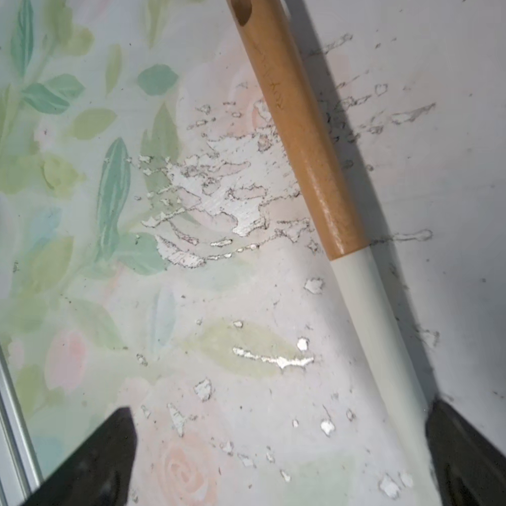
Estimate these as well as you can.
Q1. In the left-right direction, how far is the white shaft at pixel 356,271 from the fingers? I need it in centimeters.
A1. right 3.2

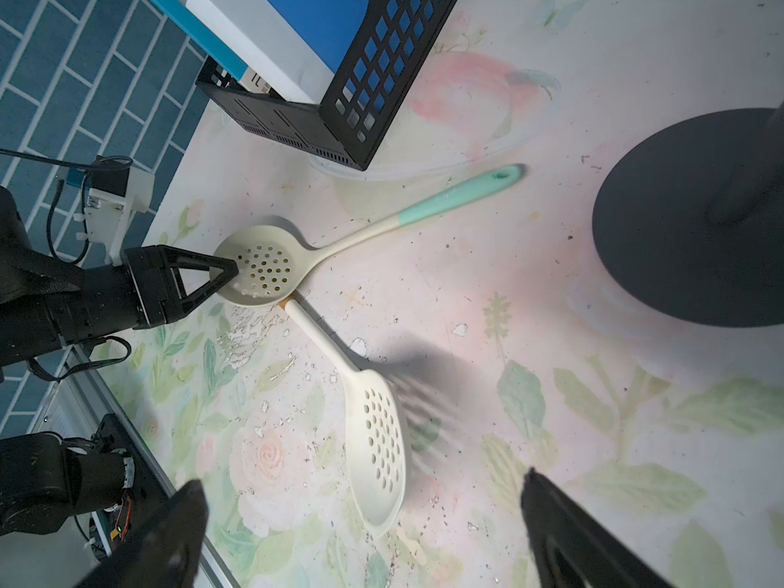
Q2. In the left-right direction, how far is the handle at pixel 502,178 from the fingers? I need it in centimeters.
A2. right 12.8

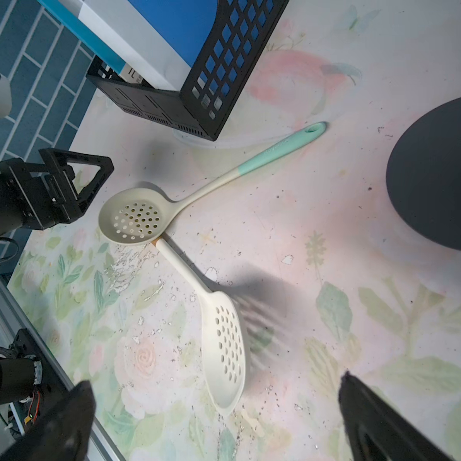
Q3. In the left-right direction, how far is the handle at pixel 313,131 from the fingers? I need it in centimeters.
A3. right 12.0

